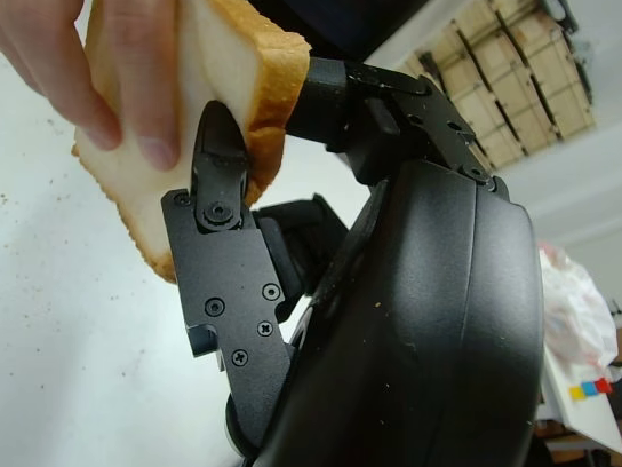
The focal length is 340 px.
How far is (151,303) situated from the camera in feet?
0.747

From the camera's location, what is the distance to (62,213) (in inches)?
8.12

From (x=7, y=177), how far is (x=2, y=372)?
0.108 m

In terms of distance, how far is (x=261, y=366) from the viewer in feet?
0.221

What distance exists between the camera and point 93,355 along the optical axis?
0.633 ft

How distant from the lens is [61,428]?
0.560 ft

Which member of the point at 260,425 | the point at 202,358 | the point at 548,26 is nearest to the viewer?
the point at 260,425

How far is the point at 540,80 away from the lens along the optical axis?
337.8 centimetres

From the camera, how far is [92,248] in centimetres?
21.2

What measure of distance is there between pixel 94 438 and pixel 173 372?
0.055 metres

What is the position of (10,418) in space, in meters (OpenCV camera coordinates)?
(-0.148, 0.091, 0.158)

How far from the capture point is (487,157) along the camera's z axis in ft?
13.116

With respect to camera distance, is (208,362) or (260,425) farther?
(208,362)

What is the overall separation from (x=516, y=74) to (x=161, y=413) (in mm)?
4228

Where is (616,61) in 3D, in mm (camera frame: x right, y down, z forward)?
(2780, -1564, 3176)

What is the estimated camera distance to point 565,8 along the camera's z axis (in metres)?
3.125

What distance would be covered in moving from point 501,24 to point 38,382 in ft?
14.078

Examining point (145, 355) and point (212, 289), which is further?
point (145, 355)

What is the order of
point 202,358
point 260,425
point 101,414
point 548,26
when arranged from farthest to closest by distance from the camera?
1. point 548,26
2. point 202,358
3. point 101,414
4. point 260,425

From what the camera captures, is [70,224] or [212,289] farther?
[70,224]

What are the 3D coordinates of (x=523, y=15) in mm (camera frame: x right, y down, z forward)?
(1962, -2017, 3256)

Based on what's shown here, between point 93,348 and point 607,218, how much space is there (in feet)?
14.785

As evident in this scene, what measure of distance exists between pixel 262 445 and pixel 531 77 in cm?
425.2
